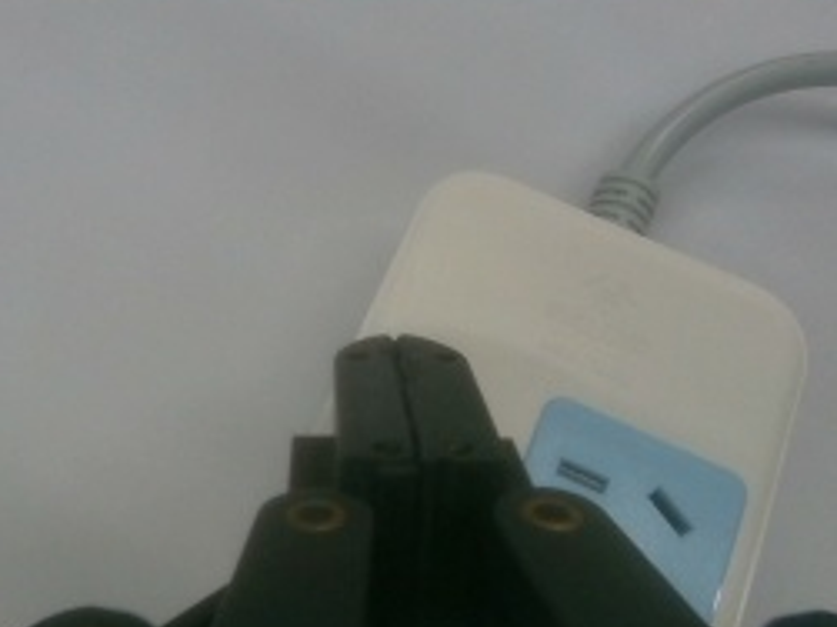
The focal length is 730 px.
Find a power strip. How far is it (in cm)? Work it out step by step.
Location: (638, 355)
Edges: (423, 200), (775, 486)
Apparent size = sqrt((775 - 423)^2 + (486 - 200)^2) = 454 px
Actual size ≈ 7.4 cm
Distance from the camera = focal length * actual size / apparent size = 730 * 7.4 / 454 = 11.9 cm
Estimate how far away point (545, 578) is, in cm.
6.3
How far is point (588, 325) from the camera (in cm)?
12.1
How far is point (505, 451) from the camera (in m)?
0.081
